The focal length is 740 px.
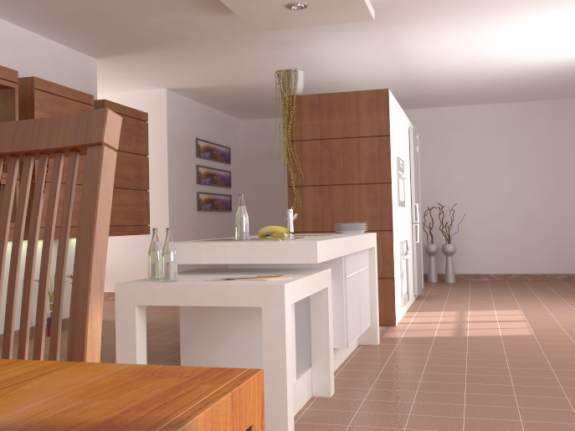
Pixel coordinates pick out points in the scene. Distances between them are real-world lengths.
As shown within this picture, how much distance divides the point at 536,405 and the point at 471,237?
24.0 ft

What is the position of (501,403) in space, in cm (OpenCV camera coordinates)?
(102, 90, 364)

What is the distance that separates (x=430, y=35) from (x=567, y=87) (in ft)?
12.2

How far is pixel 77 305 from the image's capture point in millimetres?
1018

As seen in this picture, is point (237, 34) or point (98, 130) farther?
point (237, 34)

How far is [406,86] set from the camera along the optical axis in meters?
9.07

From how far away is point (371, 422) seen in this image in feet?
10.9

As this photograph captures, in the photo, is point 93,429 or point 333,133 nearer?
point 93,429

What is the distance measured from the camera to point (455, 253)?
10795mm

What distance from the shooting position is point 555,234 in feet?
34.4

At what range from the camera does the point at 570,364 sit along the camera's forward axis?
4589 mm

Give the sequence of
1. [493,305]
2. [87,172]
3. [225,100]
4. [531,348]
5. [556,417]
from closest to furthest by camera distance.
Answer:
1. [87,172]
2. [556,417]
3. [531,348]
4. [493,305]
5. [225,100]

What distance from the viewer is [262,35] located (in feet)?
20.8

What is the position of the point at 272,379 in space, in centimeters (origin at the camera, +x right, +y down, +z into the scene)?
(-6, 64, 294)

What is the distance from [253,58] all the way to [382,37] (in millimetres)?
1334

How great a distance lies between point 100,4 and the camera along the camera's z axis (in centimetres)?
527

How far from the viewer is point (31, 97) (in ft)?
17.4

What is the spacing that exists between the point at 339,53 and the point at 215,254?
13.5 feet

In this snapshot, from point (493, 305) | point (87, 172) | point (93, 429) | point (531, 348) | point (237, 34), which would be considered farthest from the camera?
point (493, 305)

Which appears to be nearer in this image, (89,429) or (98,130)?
(89,429)

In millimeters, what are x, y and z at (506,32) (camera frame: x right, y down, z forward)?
(1903, -1598, 6561)

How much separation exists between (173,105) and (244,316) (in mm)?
5809

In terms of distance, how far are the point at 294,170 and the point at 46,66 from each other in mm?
2297
